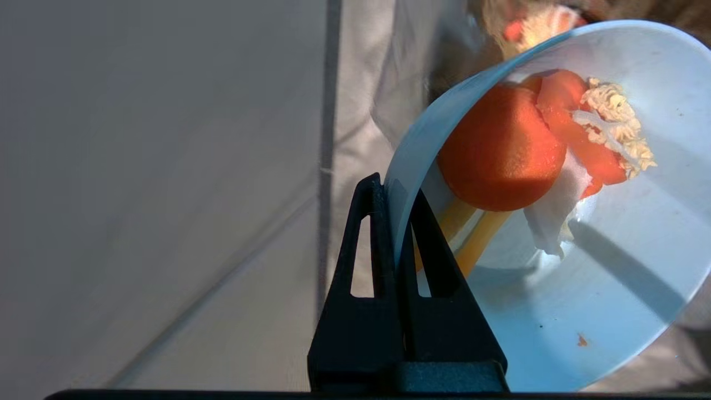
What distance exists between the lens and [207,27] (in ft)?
0.752

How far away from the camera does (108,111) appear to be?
0.574 ft

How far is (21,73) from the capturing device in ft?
0.454

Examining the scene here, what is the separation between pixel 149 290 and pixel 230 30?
0.182m

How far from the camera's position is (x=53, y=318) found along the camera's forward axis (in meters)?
0.164

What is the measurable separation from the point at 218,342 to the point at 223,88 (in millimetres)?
203

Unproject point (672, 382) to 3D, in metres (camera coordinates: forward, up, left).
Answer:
(0.527, -0.262, -0.466)

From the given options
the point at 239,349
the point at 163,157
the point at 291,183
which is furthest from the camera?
the point at 291,183

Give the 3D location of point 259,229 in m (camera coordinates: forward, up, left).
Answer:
(0.339, -0.023, 0.091)

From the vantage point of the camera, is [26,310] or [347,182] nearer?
[26,310]

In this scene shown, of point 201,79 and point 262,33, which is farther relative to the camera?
point 262,33

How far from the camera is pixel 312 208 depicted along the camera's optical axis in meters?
0.459

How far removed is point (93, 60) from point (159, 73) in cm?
3.9

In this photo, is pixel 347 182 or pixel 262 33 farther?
pixel 347 182

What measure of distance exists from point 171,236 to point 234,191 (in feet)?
0.230

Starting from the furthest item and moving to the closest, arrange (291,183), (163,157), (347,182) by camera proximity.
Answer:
(347,182)
(291,183)
(163,157)

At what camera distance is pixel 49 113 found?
0.149 metres

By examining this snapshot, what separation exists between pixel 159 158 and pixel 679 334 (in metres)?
0.672

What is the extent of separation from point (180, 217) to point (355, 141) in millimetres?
331

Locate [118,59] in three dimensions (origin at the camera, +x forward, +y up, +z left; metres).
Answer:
(0.175, 0.072, 0.117)

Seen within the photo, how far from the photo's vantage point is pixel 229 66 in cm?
25.7

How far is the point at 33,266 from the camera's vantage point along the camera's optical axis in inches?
6.03

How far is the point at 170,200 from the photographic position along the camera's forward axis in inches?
8.79
